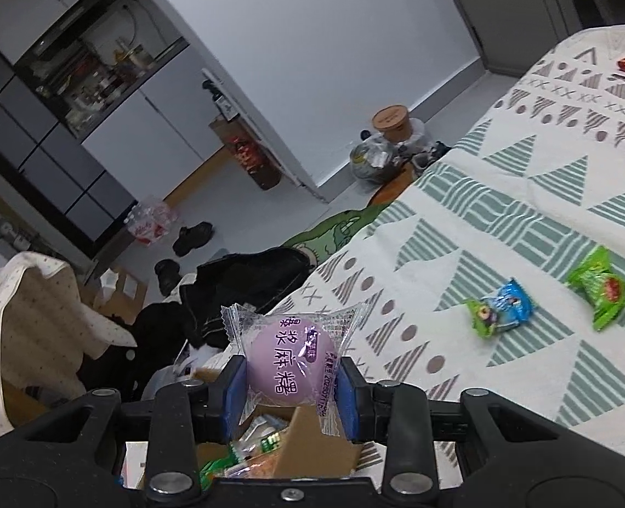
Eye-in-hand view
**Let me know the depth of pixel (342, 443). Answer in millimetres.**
Looks like 292 mm.

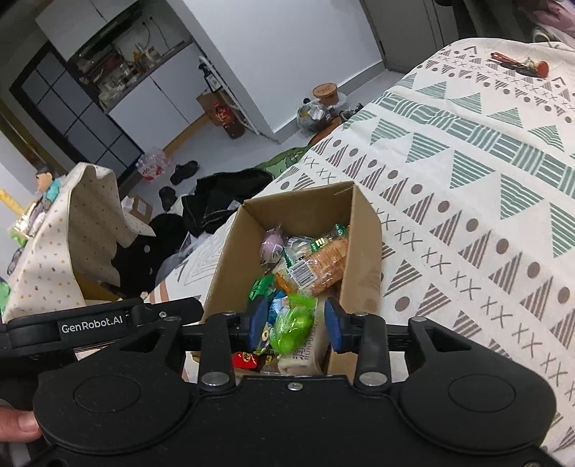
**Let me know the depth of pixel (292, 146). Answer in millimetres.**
Looks like 1363 mm.

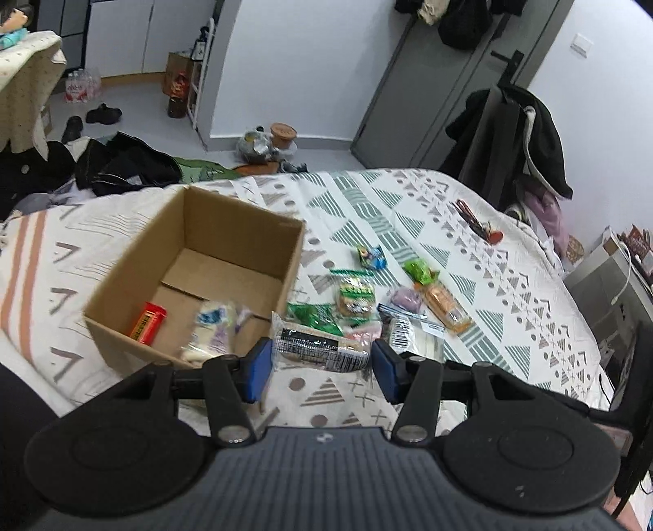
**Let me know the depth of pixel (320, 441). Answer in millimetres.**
Looks like 58 mm.

